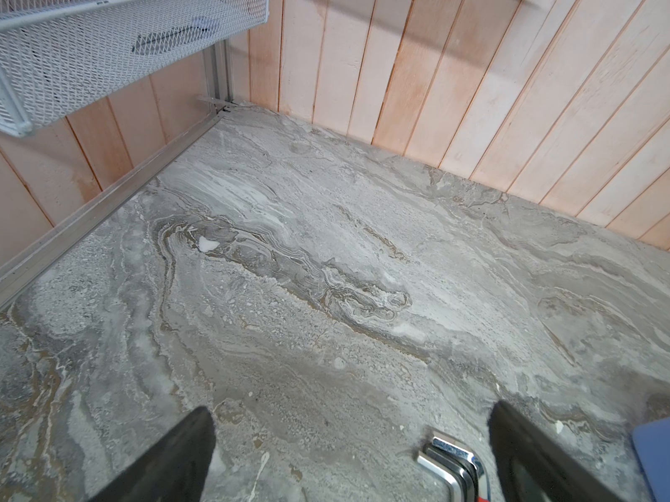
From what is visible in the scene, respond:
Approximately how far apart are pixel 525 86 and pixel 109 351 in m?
0.61

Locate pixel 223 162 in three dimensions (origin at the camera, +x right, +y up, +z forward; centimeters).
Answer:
(-15.2, 11.3, 40.1)

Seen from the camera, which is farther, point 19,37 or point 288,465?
point 288,465

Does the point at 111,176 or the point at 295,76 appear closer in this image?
the point at 111,176

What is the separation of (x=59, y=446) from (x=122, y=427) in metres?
0.03

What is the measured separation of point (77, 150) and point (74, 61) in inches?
8.56

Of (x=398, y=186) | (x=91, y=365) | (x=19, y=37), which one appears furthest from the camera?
(x=398, y=186)

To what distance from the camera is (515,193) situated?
1.760 feet

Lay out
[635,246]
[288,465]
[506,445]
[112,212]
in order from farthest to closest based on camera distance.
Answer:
[635,246] > [112,212] > [288,465] > [506,445]

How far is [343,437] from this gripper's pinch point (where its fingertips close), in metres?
0.15

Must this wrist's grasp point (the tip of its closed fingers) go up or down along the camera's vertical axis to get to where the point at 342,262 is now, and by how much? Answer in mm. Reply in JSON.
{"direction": "up", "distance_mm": 40}

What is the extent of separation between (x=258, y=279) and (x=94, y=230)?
0.17 meters

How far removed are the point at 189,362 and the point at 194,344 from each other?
1.5cm

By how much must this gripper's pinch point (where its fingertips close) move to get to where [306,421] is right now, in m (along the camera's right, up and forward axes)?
(-0.027, -0.073, 0.129)

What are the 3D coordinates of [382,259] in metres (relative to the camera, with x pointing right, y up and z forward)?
(0.059, -0.010, 0.344)

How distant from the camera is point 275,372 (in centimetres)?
24.1

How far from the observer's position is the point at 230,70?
533 mm

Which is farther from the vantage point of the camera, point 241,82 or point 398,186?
point 241,82

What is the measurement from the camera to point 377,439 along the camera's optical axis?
8.74 inches

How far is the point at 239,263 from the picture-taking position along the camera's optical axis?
0.30 metres

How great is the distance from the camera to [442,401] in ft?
0.82

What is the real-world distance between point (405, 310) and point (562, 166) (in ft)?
1.42

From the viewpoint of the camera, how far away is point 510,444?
0.252 ft

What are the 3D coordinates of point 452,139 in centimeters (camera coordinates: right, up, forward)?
(21.6, 18.9, 50.8)

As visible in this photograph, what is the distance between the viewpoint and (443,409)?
0.24m

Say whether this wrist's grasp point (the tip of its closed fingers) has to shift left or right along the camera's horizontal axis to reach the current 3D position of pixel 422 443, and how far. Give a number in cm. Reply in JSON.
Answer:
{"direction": "right", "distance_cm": 6.8}

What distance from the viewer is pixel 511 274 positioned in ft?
1.22
